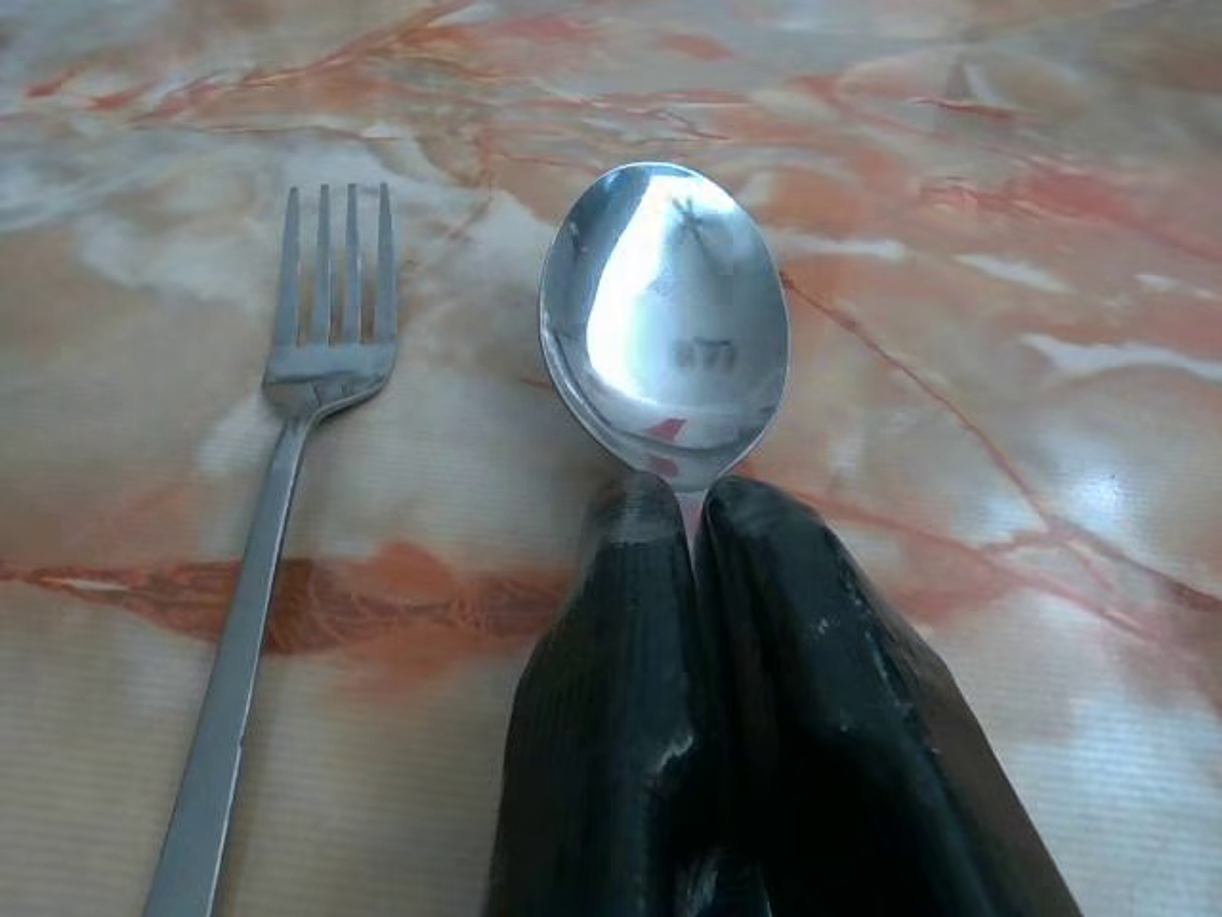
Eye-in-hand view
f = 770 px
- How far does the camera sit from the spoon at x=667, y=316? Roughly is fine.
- 5 inches.
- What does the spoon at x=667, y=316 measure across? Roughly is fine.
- 2 inches.
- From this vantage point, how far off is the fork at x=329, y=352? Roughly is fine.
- 6 inches.
